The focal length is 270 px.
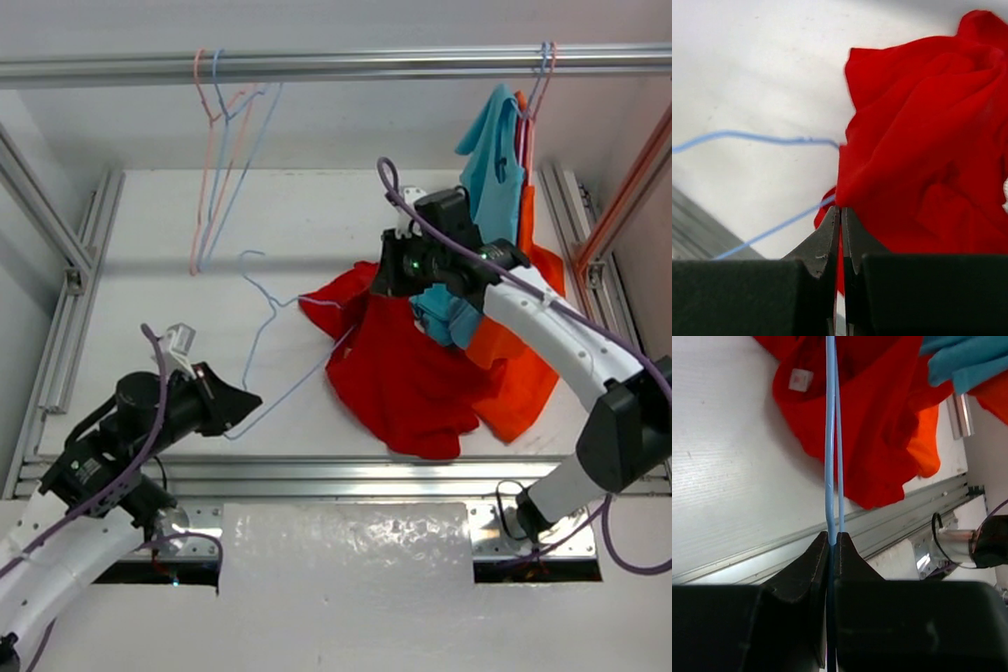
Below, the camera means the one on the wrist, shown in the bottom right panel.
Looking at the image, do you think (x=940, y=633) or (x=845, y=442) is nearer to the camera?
(x=940, y=633)

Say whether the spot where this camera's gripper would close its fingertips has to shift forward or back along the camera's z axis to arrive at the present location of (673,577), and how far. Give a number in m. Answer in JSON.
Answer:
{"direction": "forward", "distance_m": 0.107}

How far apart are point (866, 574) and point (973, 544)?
1.582ft

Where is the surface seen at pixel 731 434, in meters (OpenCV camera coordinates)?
(-0.120, -0.077, 0.304)

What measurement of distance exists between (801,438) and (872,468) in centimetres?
11.4

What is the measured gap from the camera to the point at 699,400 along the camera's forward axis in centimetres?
28.4

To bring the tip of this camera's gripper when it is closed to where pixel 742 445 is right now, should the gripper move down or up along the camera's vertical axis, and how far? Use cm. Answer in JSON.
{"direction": "up", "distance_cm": 8.5}

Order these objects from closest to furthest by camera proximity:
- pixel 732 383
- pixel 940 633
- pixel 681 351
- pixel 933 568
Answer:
pixel 940 633, pixel 681 351, pixel 732 383, pixel 933 568

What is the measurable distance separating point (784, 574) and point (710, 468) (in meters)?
0.237

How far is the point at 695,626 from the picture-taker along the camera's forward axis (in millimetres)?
31

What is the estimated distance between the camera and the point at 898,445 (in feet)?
1.526

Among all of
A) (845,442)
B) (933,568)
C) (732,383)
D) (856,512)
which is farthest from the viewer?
(933,568)

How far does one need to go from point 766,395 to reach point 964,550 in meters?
0.432

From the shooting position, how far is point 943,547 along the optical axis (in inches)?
21.55

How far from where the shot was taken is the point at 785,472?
13.71 inches

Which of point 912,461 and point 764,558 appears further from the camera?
point 912,461

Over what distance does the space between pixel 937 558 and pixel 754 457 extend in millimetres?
419

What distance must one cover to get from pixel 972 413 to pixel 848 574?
30.78 inches

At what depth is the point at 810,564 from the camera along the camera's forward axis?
0.318 ft

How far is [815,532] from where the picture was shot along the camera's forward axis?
1.227 ft

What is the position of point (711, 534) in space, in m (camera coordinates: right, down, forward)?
(-0.132, 0.031, 0.282)

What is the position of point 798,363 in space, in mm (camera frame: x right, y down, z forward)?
(-54, -182, 354)

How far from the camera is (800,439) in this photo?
14.00 inches

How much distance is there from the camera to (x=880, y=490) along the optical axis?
42.5 cm

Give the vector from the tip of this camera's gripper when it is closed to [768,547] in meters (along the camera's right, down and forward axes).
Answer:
(-0.081, 0.033, 0.176)

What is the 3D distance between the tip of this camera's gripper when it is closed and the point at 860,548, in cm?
29.3

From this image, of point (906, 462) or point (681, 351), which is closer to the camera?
point (681, 351)
